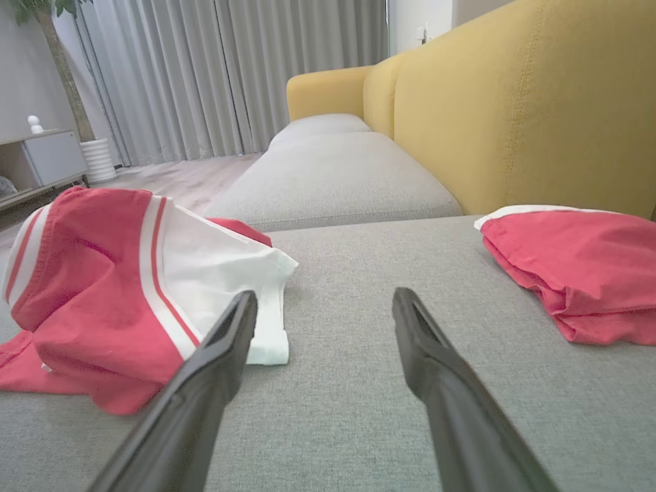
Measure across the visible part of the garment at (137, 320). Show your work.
True size: about 15.5 cm
Opposite edges: (119, 412), (162, 196)
Size in pixels = sqrt((162 - 119)^2 + (412 - 196)^2) = 220 px
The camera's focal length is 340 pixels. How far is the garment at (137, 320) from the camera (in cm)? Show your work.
Depth = focal length * true size / size in pixels = 340 * 15.5 / 220 = 24.0 cm
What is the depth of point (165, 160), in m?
3.693
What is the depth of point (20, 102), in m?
2.523
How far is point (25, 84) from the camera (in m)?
2.567
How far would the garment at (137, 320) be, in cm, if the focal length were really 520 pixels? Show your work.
Depth = focal length * true size / size in pixels = 520 * 15.5 / 220 = 36.6 cm
